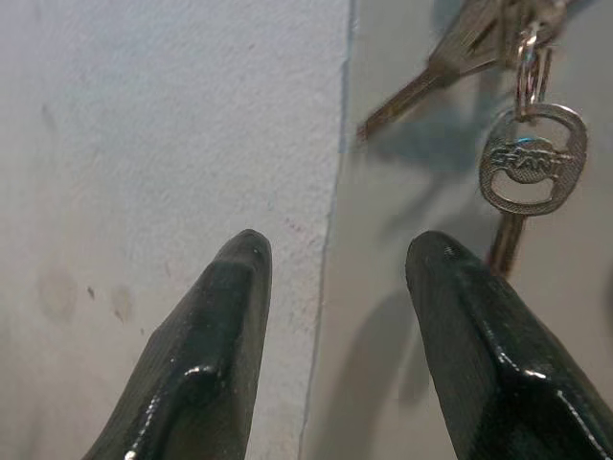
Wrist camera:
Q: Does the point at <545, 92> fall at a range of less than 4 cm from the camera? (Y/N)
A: N
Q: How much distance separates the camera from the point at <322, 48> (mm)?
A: ~132 mm
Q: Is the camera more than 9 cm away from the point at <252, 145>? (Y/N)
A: Y
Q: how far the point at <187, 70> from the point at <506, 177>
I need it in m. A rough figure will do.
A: ~0.14 m
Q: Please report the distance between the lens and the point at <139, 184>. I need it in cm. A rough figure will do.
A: ~21 cm
